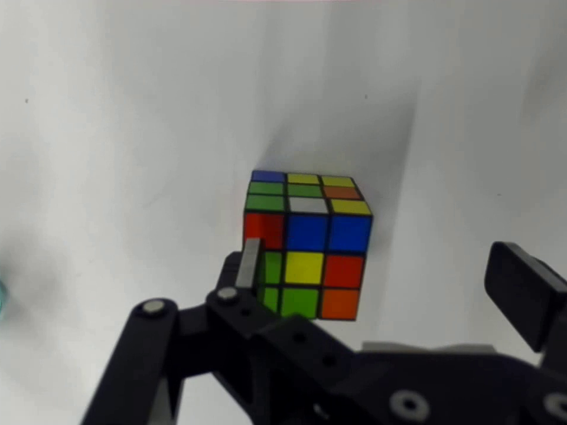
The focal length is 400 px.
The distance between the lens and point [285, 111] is one hundred ninety-seven millimetres.
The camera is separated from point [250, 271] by one hundred thirty-four millimetres.
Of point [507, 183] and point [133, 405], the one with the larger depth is point [507, 183].
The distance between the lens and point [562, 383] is seventy-two millimetres.
